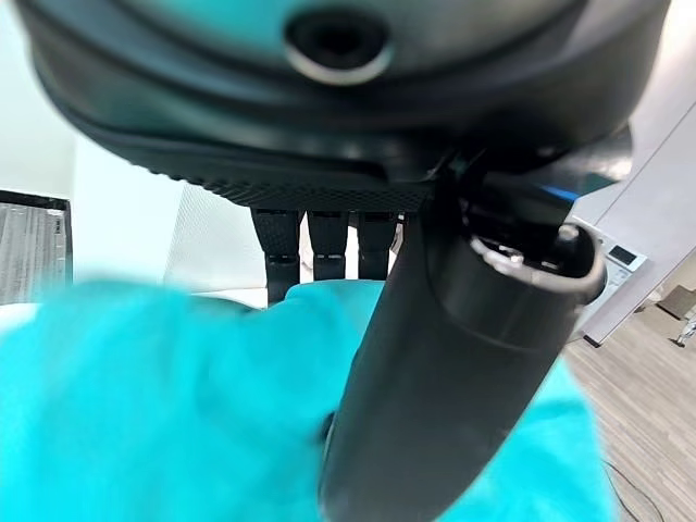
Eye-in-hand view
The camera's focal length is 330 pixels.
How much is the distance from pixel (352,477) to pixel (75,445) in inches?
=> 4.7 in
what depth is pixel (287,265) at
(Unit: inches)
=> 5.4 in
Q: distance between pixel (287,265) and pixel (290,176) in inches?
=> 2.8 in
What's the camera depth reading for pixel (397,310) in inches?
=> 2.9 in
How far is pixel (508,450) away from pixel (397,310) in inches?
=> 3.9 in
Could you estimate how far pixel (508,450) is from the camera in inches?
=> 5.2 in
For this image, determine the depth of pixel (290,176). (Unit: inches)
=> 2.7 in
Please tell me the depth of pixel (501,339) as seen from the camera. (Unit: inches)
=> 2.5 in
